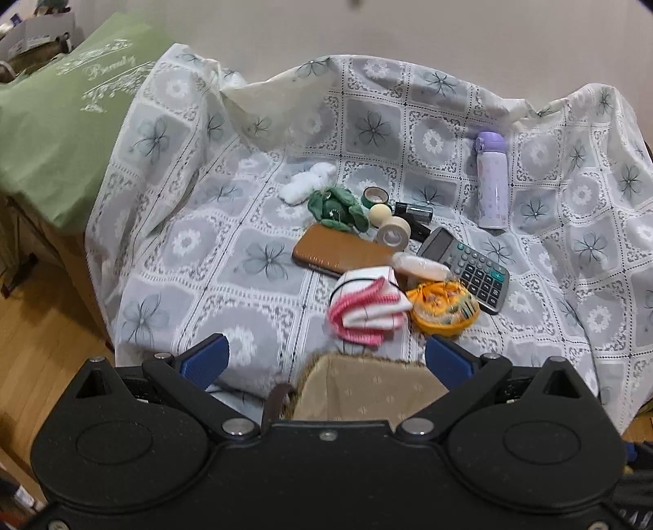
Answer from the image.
Q1. farther from camera: the beige lined basket at 367,387 or the brown notebook at 339,253?
A1. the brown notebook

Q2. Estimate the distance between the camera and the lilac bottle at 492,182.
A2. 496 mm

Q3. How far into the scene is the spot at pixel 80,163, counting from the camera?
A3. 259 mm

Q4. Which is the closer of the two, the pink-and-white folded cloth at 367,310 or the calculator at 469,269?
A4. the pink-and-white folded cloth

